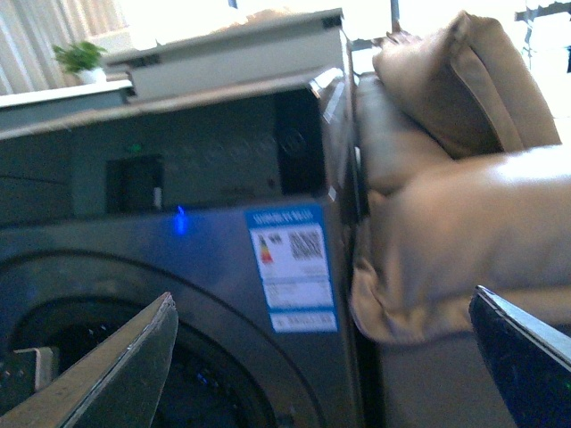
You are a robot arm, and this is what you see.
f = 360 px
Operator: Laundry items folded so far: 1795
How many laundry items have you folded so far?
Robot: 1795 items
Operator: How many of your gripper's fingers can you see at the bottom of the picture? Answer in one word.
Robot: Two
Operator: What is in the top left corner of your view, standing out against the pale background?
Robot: A green plant
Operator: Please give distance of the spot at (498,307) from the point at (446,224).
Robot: About 27.7 cm
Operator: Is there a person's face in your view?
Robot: No, there is no face in view.
